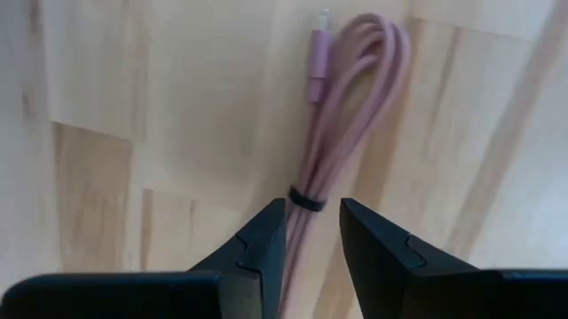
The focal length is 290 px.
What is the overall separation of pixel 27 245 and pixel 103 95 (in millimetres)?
100

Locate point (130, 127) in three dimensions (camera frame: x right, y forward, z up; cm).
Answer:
(-6.9, 12.4, 1.5)

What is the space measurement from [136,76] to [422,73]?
0.369 feet

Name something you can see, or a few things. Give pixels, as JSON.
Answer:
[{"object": "coiled pink cable", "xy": [342, 116]}]

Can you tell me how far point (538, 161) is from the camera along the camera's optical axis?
11.0cm

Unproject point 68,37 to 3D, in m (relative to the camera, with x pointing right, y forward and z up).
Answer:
(-0.089, 0.115, 0.050)

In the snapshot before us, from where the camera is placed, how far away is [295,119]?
11.5cm

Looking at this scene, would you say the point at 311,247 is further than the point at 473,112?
Yes

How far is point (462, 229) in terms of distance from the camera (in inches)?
4.78

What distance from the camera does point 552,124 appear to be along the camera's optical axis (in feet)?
0.345

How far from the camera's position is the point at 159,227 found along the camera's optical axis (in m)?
0.139

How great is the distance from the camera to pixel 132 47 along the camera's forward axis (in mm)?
113

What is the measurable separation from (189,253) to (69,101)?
8.7 cm

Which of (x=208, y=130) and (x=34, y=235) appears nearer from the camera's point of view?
(x=208, y=130)

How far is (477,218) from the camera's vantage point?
11.9 cm

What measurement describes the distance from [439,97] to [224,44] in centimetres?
8.4

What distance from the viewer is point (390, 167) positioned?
0.383 feet
